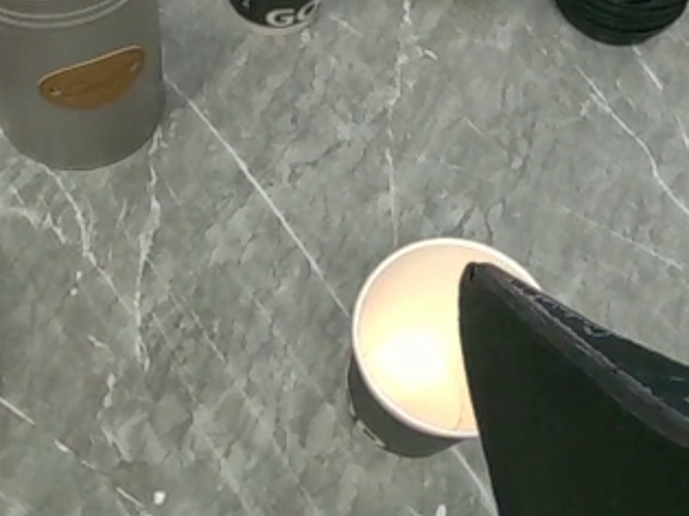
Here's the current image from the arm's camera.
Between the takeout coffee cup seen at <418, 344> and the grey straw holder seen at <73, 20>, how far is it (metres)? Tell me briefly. Roughly 0.221m in a straight line.
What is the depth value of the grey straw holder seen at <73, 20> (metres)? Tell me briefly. Somewhere near 0.380m.
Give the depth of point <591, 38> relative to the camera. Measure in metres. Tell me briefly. About 0.600m from the camera.
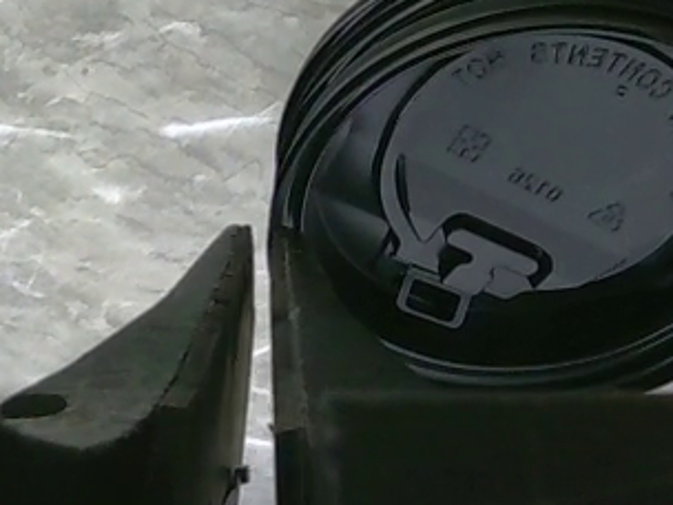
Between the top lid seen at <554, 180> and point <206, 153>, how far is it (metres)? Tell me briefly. Roughly 0.080m in a straight line.
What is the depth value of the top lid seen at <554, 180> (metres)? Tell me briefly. Somewhere near 0.163m.
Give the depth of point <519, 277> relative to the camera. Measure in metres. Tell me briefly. About 0.179m from the camera.
